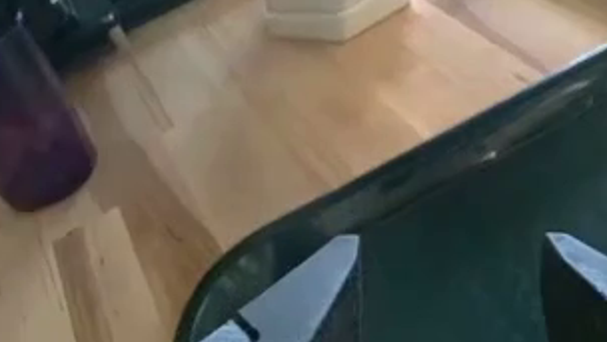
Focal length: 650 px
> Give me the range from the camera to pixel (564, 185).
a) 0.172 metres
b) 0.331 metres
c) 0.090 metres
b
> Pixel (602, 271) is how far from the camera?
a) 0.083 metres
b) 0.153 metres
a
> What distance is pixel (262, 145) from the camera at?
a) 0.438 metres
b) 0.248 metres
a
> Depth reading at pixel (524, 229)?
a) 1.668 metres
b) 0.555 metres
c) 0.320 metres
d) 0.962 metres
c
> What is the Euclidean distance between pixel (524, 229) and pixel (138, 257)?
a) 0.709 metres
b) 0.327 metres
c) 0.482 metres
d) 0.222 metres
d
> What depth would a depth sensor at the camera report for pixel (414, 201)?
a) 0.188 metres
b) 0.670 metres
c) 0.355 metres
c
